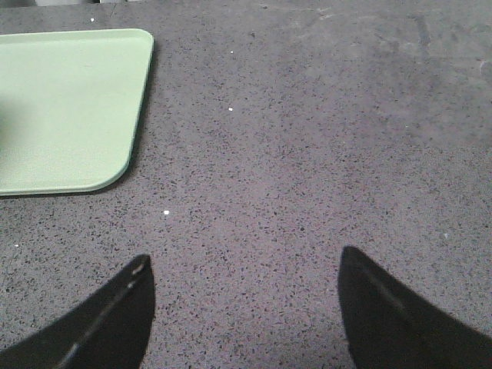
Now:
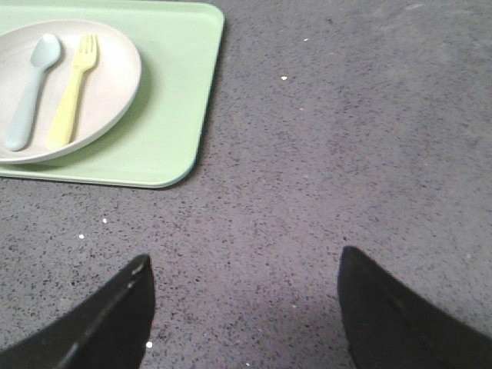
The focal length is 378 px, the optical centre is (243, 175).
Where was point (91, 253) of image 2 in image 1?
[27, 259]
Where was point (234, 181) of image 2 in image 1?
[168, 177]
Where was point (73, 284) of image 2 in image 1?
[7, 290]
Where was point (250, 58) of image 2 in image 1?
[180, 71]
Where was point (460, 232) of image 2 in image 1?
[379, 195]
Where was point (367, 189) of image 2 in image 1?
[293, 170]
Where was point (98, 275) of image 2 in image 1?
[33, 279]
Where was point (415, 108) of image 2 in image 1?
[332, 97]
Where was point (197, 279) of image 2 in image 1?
hidden
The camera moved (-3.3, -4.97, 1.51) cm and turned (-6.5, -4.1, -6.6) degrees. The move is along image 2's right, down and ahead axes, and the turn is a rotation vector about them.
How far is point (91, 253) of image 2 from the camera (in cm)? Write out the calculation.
In image 1: (27, 259)
Lens distortion: small
Without the rotation = (27, 259) rotated by (6.5, 4.1, 6.6) degrees = (59, 190)
Shift in y = 190 - 253 = -63 px
Pixels from centre = 190 - 175 = 15 px
Depth = (focal length * move down - pixels from centre * move ahead) / shift = (378 * (-4.97) - 15 * 1.51) / (-63) = (-1878.66 - 22.65) / (-63) = -1901.31 / (-63) = 30.2 cm
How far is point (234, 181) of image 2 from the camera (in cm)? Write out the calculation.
In image 1: (168, 177)
Lens distortion: small
Without the rotation = (168, 177) rotated by (6.5, 4.1, 6.6) degrees = (198, 127)
Shift in y = 127 - 181 = -54 px
Pixels from centre = 127 - 175 = -48 px
Depth = (focal length * move down - pixels from centre * move ahead) / shift = (378 * (-4.97) - (-48) * 1.51) / (-54) = (-1878.66 - (-72.48)) / (-54) = -1806.18 / (-54) = 33.4 cm
